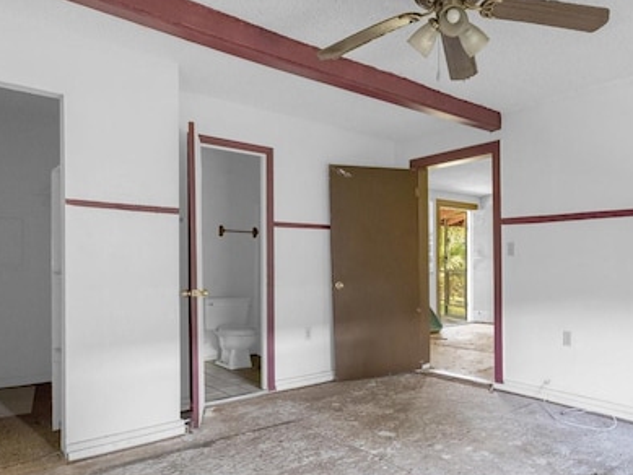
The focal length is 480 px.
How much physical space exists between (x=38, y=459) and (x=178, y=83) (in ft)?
7.94

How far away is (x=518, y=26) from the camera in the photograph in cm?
260

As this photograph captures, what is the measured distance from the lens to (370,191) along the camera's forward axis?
4722mm

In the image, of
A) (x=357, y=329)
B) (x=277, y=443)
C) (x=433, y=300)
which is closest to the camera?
(x=277, y=443)

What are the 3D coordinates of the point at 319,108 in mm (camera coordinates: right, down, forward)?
(57, -1084, 4222)

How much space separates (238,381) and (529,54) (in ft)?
11.9

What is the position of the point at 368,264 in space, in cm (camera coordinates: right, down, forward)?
(53, 27, 468)

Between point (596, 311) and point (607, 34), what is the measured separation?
1905mm

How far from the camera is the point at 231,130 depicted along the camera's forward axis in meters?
4.15

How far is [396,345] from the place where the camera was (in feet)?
15.4

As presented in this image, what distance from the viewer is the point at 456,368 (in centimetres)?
482

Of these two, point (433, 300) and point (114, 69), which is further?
point (433, 300)

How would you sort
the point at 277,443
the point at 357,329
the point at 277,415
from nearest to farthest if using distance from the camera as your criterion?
the point at 277,443, the point at 277,415, the point at 357,329

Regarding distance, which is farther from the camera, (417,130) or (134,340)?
(417,130)

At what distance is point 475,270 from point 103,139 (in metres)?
6.83

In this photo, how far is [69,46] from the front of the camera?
10.1 feet

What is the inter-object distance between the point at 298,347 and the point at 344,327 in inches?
18.2

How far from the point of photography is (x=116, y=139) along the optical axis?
3.18m

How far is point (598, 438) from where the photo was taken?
2.78 meters

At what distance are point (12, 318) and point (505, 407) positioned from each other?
434 centimetres

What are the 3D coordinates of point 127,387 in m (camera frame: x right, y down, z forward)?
(-1.12, 0.92, 3.12)

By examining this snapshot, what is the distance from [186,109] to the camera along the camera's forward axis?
13.0ft

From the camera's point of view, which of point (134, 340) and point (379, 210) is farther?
point (379, 210)
